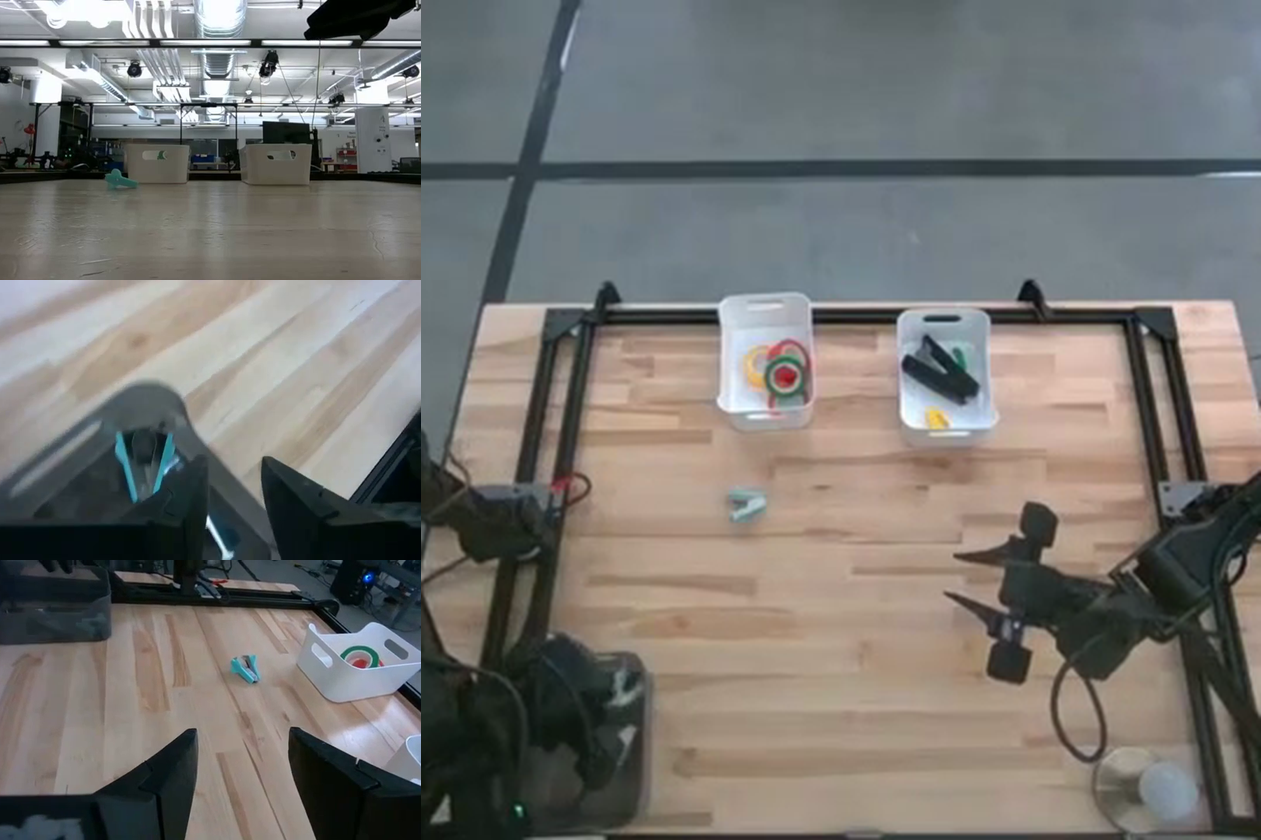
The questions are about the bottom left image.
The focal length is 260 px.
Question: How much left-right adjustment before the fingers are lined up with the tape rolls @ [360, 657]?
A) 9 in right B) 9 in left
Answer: A

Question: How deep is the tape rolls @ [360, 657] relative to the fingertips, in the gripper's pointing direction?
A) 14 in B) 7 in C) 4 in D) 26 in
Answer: A

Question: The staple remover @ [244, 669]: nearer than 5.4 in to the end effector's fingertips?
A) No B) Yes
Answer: A

